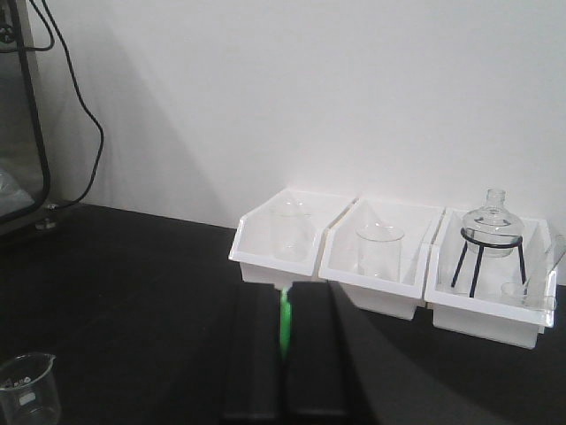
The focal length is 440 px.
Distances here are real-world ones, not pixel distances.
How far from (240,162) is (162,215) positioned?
0.28 m

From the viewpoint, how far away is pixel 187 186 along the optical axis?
1035 mm

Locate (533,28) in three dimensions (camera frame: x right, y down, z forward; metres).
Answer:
(0.375, -0.255, 0.659)

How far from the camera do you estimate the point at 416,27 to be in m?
0.73

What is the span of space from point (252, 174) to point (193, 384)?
87.5 centimetres

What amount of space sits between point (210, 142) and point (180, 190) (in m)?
0.15

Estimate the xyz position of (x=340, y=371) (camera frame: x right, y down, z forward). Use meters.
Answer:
(0.011, 0.033, 0.084)

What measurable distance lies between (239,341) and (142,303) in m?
0.68

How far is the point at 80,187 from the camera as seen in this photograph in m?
1.19

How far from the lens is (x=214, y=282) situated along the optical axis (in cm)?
77.7

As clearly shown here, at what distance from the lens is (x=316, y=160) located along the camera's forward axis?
873mm

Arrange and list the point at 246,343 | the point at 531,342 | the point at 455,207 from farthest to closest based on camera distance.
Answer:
the point at 455,207 → the point at 531,342 → the point at 246,343

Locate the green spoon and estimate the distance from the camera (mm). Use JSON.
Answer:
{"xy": [283, 328], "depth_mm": 97}

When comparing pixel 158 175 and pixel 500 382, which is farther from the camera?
pixel 158 175

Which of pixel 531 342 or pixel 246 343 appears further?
pixel 531 342

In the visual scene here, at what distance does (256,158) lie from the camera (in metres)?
0.93

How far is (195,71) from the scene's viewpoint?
0.93 metres

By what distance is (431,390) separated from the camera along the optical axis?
73 millimetres
